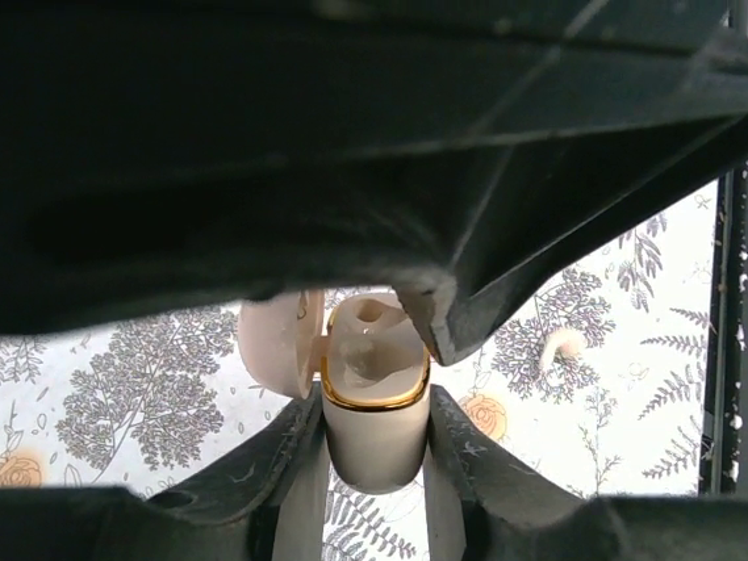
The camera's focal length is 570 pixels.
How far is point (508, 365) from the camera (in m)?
0.31
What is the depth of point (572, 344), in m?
0.32
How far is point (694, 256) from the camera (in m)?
0.33
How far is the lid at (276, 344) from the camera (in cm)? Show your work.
True span ~ 1.5 cm
Endpoints: (238, 344), (313, 344)
Span in pixels = 313 - 238 = 75 px
Distance = focal length * true span / span in pixels = 570 * 1.5 / 75 = 11.4 cm
